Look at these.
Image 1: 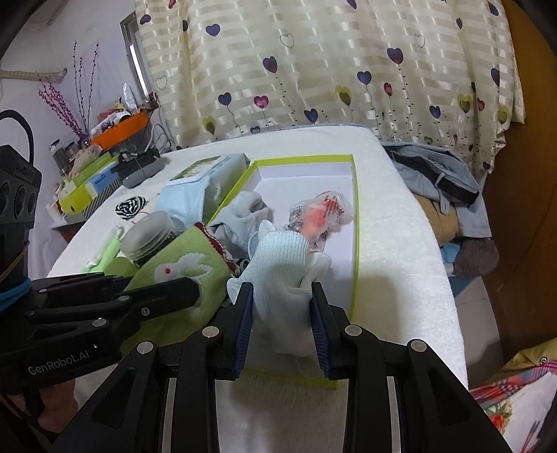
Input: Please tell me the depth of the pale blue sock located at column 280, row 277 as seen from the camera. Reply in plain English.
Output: I'd estimate 10.8 cm.
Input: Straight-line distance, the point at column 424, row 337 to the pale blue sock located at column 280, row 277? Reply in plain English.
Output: 12.3 cm
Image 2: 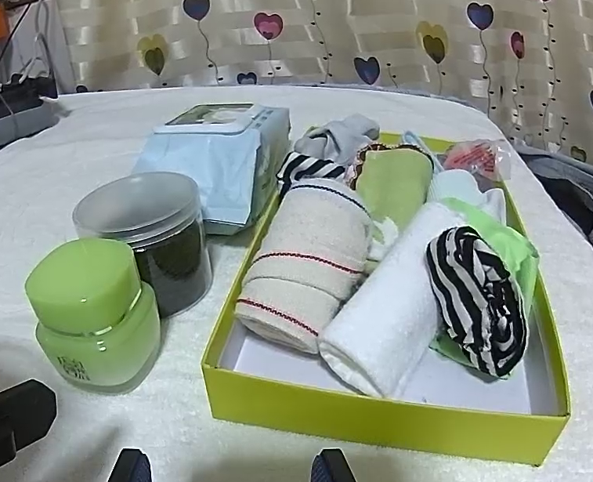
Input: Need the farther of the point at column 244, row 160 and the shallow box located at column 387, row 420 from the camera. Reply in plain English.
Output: The more distant is the point at column 244, row 160.
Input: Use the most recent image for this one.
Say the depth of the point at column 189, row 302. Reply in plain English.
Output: The depth is 25.9 cm.
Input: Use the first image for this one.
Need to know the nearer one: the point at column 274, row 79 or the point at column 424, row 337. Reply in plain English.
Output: The point at column 424, row 337 is in front.
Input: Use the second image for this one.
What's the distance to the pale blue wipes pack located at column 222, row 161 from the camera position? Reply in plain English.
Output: The pale blue wipes pack located at column 222, row 161 sits about 29.6 cm away.
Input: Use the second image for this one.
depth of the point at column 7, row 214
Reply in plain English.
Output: The camera is 37.1 cm from the point at column 7, row 214.
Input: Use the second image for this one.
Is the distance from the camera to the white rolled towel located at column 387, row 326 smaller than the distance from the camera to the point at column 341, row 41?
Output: Yes
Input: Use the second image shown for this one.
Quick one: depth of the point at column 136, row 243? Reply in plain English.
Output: Roughly 22.4 cm.
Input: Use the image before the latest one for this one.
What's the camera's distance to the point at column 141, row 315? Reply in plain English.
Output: Its depth is about 9.2 cm.
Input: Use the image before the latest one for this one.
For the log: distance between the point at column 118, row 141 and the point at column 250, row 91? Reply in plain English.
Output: 57.5 cm
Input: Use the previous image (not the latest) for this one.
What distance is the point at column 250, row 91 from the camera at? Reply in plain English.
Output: The camera is 64.1 cm from the point at column 250, row 91.
